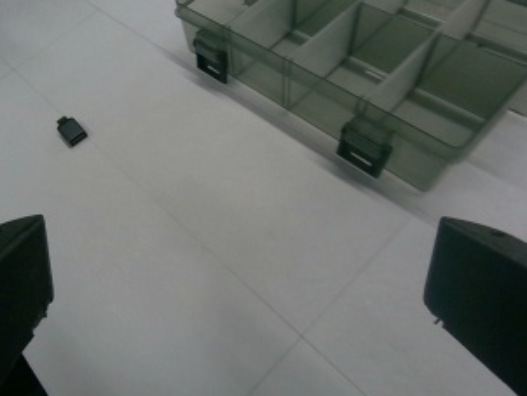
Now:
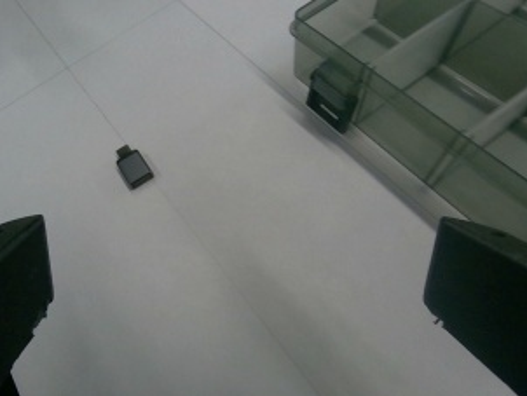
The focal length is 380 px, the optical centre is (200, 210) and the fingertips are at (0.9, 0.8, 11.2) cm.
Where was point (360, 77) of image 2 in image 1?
[223, 36]
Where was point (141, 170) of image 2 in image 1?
[77, 131]
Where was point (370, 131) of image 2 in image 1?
[246, 80]
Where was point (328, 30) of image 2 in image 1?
[204, 10]
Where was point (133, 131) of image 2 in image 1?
[69, 106]
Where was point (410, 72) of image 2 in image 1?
[269, 34]
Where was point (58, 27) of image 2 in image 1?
[3, 41]
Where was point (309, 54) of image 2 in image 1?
[191, 28]
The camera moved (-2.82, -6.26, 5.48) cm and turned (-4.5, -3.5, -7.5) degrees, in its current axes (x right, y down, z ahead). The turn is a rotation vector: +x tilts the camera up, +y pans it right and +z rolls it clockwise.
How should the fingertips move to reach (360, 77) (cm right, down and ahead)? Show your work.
In image 1: (223, 36)
Lens distortion: small
With the camera's turn undone = (223, 36) rotated by (4.5, 3.5, 7.5) degrees = (273, 3)
Parallax in x = 273 − 360 = -87 px
Pixels from centre = 273 − 200 = 73 px
Depth = (focal length × move right − pixels from centre × move ahead) / parallax = (380 × (-2.82) − 73 × 5.48) / (-87) = (-1071.6 − 400.04) / (-87) = -1471.64 / (-87) = 16.9 cm
Right of the camera = (x − centre x) × depth / focal length = (360 − 200) × 16.9 / 380 = 7.1 cm
Down from the camera = (y − centre y) × depth / focal length = (77 − 210) × 16.9 / 380 = -5.9 cm
Offset = (right, down, depth) − fingertips = (7.1, -5.9, 16.9) − (0.9, 0.8, 11.2) = (6.2, -6.7, 5.7) cm
Between the fingers? no
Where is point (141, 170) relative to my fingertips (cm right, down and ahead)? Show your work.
In image 1: (77, 131)
Lens distortion: small
With the camera's turn undone = (77, 131) rotated by (4.5, 3.5, 7.5) degrees = (113, 87)
Parallax in y = 87 − 170 = -83 px
Pixels from centre = 87 − 210 = -123 px
Depth = (focal length × move down − pixels from centre × move ahead) / parallax = (380 × (-6.26) − (-123) × 5.48) / (-83) = (-2378.8 − (-674.04)) / (-83) = -1704.76 / (-83) = 20.5 cm
Right of the camera = (x − centre x) × depth / focal length = (141 − 200) × 20.5 / 380 = -3.2 cm
Down from the camera = (y − centre y) × depth / focal length = (170 − 210) × 20.5 / 380 = -2.2 cm
Offset = (right, down, depth) − fingertips = (-3.2, -2.2, 20.5) − (0.9, 0.8, 11.2) = (-4.1, -3.0, 9.3) cm
Between the fingers? no
